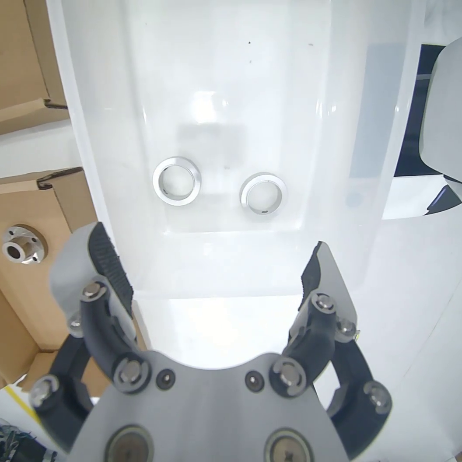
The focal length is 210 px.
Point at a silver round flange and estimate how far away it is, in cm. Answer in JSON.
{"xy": [186, 164], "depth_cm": 20.5}
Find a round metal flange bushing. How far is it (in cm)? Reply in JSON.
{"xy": [25, 246], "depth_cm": 24.7}
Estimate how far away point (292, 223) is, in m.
0.245
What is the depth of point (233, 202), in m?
0.235
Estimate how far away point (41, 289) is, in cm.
29.8
